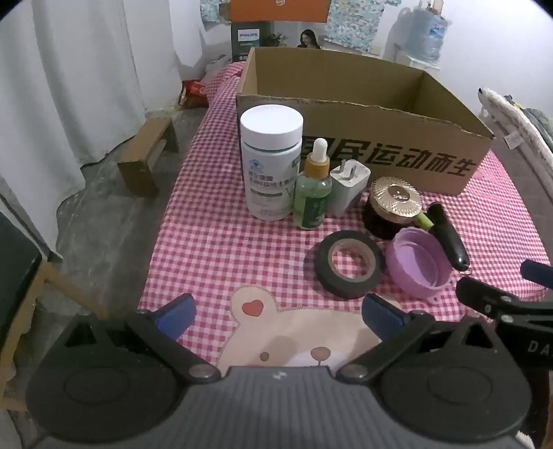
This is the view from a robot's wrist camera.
Compared with the left side of the image, does the right side show more or less of the cardboard box at (384, 114)?

more

Splitting the photo down the middle, which half would be wrong to throw away if the part of the cardboard box at (384, 114) is needed, left or right?

right

